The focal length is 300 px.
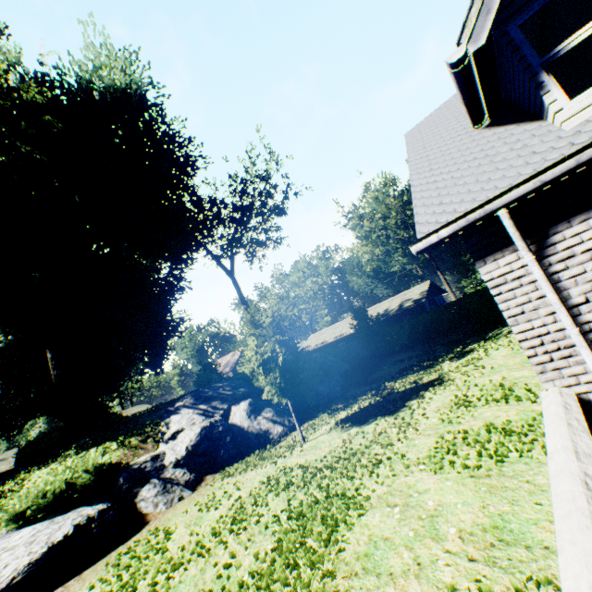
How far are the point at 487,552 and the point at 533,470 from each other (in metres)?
1.59

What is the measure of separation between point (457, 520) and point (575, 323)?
2.87 metres

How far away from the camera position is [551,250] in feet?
12.7

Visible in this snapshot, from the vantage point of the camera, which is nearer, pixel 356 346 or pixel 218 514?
pixel 218 514

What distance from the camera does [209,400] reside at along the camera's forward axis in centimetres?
1321

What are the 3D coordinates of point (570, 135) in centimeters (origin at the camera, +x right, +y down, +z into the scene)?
(346, -203, 374)

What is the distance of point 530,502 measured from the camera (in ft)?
11.2

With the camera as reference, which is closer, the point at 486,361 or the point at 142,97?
the point at 486,361

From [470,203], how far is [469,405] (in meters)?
4.97

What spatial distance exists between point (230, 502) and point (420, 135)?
11.0 meters

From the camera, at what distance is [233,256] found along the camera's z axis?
25.2 m

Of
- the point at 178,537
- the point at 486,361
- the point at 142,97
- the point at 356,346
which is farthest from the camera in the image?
the point at 356,346

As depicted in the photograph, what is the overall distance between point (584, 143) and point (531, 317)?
2.16m

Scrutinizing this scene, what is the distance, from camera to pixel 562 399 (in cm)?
357

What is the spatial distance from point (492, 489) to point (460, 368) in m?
7.45

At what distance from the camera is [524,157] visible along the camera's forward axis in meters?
4.12

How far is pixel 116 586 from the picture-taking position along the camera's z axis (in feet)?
17.9

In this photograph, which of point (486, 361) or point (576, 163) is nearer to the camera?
point (576, 163)

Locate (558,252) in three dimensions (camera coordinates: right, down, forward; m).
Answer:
(3.40, -0.56, 3.84)

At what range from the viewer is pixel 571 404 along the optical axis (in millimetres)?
3424

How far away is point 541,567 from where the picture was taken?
8.53 ft

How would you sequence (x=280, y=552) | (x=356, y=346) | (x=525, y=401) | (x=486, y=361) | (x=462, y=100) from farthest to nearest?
(x=356, y=346) > (x=486, y=361) > (x=525, y=401) > (x=462, y=100) > (x=280, y=552)

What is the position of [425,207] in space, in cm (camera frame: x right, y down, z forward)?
(227, -154, 517)
